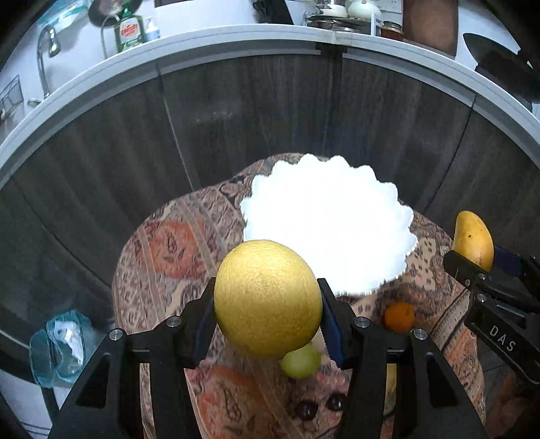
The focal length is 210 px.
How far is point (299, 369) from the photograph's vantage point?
194 mm

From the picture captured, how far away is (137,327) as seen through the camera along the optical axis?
24.9 cm

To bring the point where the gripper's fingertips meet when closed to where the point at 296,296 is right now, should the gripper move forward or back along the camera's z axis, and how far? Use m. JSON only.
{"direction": "back", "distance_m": 0.049}

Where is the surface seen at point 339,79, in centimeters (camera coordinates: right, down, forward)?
(19.7, -41.2, 43.6)

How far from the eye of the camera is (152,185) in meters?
0.421

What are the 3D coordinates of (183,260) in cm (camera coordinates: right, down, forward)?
(-14.3, 5.2, 32.9)

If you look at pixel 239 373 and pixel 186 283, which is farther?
pixel 186 283

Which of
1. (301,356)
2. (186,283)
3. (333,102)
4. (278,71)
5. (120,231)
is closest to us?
(301,356)

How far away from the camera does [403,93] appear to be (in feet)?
1.006

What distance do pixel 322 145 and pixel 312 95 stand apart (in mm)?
198

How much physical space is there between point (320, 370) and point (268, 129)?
0.522 metres

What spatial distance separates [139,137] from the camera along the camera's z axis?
33.1 centimetres

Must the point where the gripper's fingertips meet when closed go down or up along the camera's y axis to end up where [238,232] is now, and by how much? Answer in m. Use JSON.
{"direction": "up", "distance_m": 0.030}

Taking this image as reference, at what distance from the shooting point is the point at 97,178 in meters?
0.321

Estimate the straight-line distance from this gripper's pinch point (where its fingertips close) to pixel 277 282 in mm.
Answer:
50

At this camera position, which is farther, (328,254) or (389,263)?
(328,254)

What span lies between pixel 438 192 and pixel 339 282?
1.115 feet

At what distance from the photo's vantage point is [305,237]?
1.136ft

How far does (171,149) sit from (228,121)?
0.465 feet

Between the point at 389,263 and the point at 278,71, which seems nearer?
the point at 389,263

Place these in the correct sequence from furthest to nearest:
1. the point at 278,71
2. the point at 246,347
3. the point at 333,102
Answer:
1. the point at 333,102
2. the point at 278,71
3. the point at 246,347

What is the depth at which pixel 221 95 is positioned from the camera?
366 mm

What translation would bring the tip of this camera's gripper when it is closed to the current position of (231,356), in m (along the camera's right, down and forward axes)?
(-0.047, 0.132, 0.102)

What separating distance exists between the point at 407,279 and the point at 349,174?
228 mm

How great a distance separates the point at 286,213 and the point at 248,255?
0.287 meters

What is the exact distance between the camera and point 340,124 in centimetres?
52.9

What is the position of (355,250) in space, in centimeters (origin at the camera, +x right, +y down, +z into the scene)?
(14.5, 3.5, 32.1)
